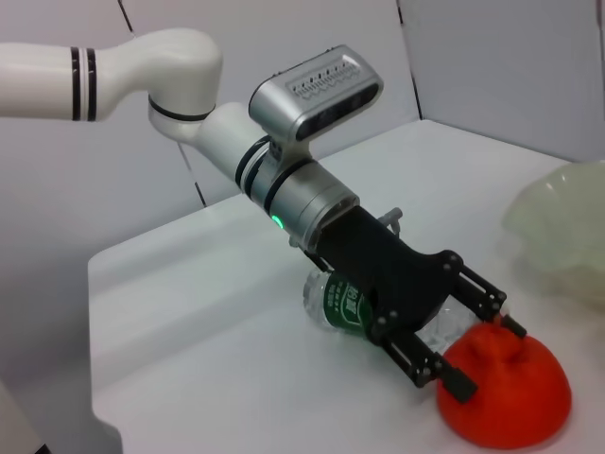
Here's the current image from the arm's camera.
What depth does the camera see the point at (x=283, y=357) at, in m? Close to 0.529 meters.
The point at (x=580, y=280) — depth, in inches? The depth is 18.1 inches.
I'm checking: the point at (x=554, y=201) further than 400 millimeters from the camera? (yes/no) yes
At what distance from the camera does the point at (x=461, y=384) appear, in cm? I'd estimate 36.7 centimeters.
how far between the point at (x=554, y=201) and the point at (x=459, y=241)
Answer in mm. Roughly 103 millimeters in a straight line.
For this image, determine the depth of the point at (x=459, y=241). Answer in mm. Close to 618 millimeters.
